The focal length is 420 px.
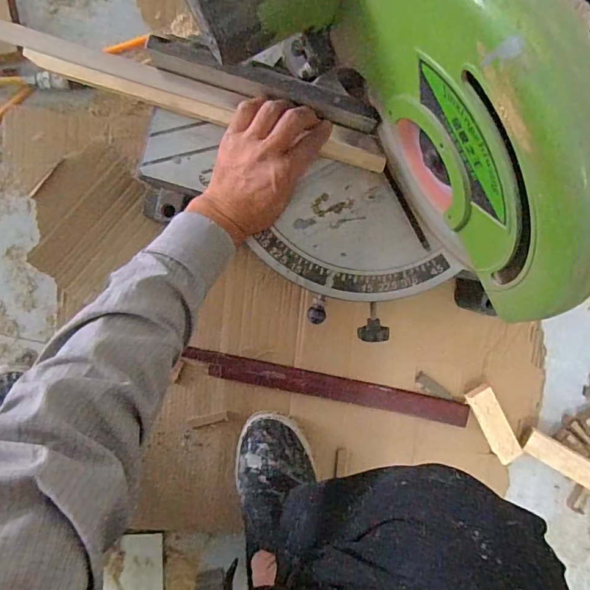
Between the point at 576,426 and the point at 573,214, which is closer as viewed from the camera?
the point at 573,214

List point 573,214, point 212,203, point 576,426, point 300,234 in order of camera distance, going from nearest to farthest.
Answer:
point 573,214 < point 212,203 < point 300,234 < point 576,426

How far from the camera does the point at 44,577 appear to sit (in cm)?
21.1

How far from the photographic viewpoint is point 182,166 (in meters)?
0.445

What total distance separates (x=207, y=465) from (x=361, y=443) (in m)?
0.209

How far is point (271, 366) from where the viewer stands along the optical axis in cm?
56.1

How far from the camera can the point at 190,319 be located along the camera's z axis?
361 millimetres

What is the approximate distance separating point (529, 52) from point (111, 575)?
69.9 centimetres

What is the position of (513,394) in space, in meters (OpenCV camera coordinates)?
(0.304, 0.138, 0.590)

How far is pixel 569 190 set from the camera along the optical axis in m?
0.203

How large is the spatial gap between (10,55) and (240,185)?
1.065 ft

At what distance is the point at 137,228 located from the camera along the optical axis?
0.532m

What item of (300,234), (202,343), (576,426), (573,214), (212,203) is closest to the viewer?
(573,214)

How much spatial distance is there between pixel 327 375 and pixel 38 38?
0.501 m

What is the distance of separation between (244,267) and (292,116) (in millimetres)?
215

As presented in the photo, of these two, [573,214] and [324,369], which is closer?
[573,214]

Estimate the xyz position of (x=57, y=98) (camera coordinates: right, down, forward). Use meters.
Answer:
(-0.284, -0.235, 0.487)

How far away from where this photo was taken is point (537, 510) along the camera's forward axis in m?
0.614

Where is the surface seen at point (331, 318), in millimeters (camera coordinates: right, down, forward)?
(49, 31, 564)

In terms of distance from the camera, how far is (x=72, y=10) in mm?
473

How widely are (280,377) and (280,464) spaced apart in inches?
4.19

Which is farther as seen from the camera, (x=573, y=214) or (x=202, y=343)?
(x=202, y=343)

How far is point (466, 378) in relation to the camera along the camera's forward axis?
0.584 metres
